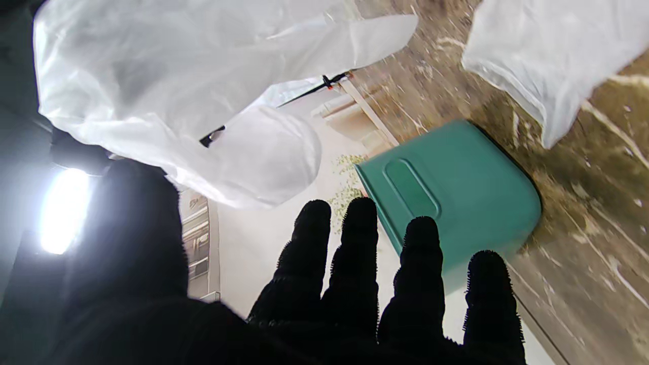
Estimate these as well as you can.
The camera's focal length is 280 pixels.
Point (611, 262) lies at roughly 22.4 centimetres from the camera.
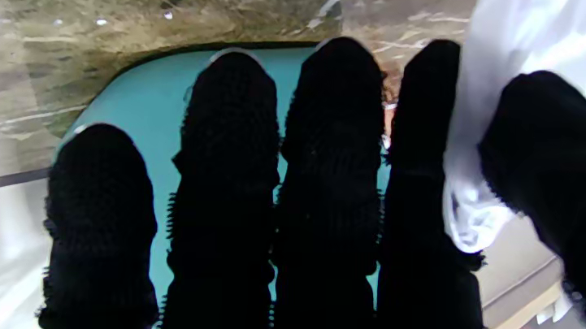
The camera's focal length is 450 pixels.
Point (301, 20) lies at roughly 20.7 centimetres from the camera.
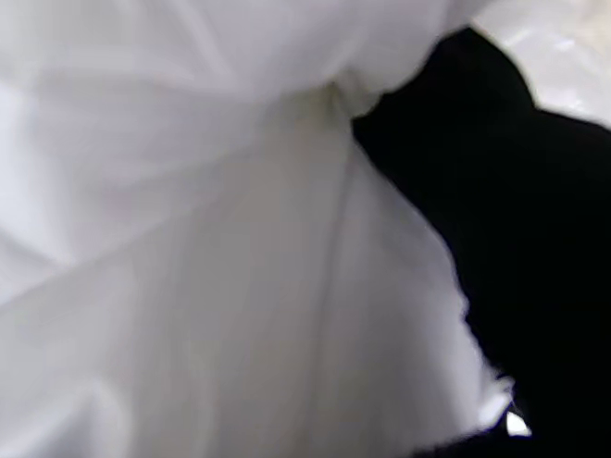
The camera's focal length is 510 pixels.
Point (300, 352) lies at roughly 8.8 centimetres from the camera.
